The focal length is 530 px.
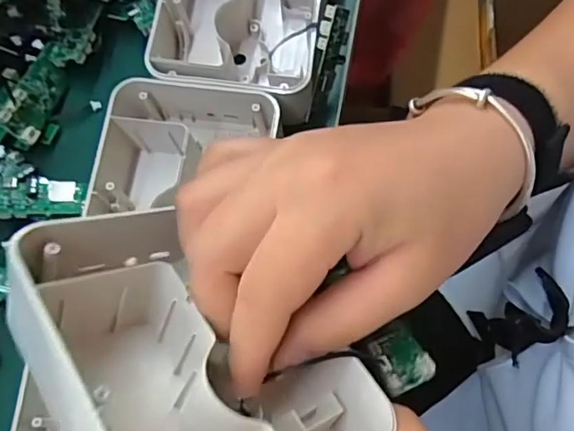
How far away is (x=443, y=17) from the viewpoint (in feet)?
2.85

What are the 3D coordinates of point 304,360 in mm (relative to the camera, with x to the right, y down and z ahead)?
(7, 56, 198)

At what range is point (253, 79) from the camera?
37.0 centimetres

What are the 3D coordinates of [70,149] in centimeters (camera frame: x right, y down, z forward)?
(-13.6, -4.0, 37.2)

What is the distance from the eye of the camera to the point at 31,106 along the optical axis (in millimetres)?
367

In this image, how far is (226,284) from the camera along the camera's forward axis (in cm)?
19.1

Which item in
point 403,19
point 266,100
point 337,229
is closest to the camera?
point 337,229

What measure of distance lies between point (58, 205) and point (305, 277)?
0.23 meters

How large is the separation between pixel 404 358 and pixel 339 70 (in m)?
0.20

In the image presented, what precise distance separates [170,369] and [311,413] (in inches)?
2.37

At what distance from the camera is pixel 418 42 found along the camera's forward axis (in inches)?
33.34

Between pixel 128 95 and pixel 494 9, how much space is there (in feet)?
2.33

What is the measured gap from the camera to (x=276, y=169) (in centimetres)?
19.1

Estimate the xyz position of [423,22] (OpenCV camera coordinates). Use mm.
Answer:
(219, -298, 851)

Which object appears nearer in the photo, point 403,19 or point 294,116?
point 294,116

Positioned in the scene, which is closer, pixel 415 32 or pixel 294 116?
pixel 294 116

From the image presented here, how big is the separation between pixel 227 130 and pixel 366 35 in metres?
0.53

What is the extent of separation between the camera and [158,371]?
214 millimetres

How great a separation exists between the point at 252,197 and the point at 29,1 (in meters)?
0.28

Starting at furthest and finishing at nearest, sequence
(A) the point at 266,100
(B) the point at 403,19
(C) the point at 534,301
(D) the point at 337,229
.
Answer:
(B) the point at 403,19
(A) the point at 266,100
(C) the point at 534,301
(D) the point at 337,229

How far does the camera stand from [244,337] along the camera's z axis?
186mm

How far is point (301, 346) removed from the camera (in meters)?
0.20
